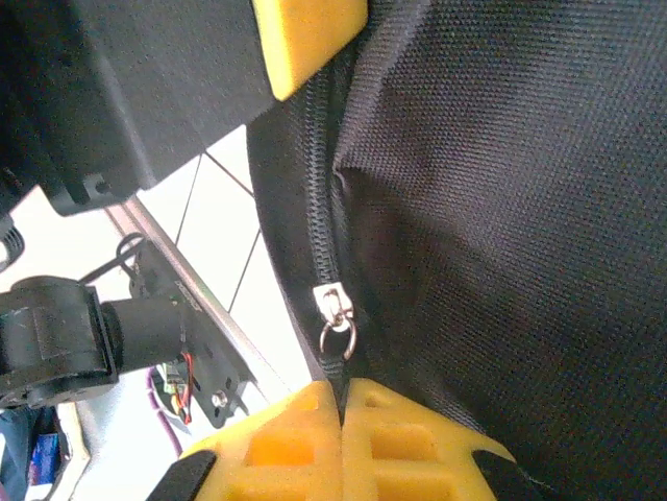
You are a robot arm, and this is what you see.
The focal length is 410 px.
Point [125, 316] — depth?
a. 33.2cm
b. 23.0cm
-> a
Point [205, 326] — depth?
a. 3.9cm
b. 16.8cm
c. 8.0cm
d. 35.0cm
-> d
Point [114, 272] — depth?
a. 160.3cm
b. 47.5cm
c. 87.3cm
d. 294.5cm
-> b
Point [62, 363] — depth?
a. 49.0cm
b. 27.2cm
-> b
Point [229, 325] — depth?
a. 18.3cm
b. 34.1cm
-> b
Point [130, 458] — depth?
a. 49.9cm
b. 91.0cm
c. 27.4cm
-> a
